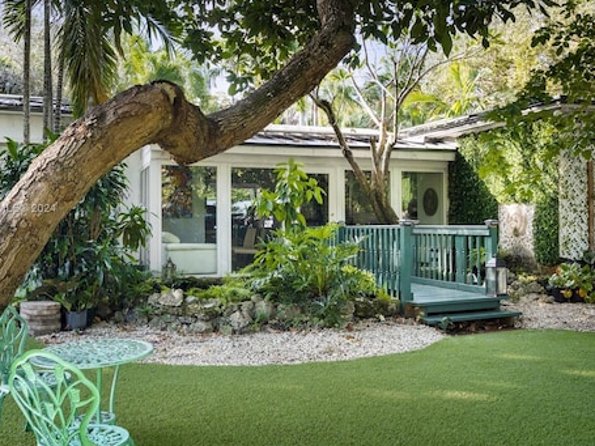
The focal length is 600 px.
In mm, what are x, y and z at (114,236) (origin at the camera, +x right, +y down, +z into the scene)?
(-2430, 172, 7969)

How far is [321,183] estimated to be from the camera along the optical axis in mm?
11823

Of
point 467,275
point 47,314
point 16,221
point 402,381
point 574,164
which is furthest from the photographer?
point 574,164

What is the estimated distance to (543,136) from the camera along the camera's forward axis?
35.2ft

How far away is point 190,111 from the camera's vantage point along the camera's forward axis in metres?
2.55

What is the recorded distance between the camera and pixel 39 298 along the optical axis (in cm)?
749

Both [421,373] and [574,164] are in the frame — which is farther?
[574,164]

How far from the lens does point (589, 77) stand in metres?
5.93

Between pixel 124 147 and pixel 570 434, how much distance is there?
3.20 meters

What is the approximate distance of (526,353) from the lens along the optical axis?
611cm

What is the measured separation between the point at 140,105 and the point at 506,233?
10.6 metres

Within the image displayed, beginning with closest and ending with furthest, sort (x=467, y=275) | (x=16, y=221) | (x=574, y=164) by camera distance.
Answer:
(x=16, y=221) < (x=467, y=275) < (x=574, y=164)

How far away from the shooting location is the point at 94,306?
301 inches

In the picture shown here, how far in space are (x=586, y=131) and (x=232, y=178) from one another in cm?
686

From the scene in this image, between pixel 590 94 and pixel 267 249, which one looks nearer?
pixel 590 94

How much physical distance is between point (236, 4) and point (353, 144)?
7635 mm

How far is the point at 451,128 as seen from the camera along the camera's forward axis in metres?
12.4

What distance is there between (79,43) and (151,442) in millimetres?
7673

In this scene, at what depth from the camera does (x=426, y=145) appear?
12.8 meters

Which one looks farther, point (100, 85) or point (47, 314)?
point (100, 85)

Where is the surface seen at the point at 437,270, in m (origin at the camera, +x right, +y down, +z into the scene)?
(2.19, 0.73, 9.30)

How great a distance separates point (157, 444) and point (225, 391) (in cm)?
122

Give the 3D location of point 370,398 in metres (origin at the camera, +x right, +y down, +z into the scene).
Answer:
(0.56, 1.34, 4.60)
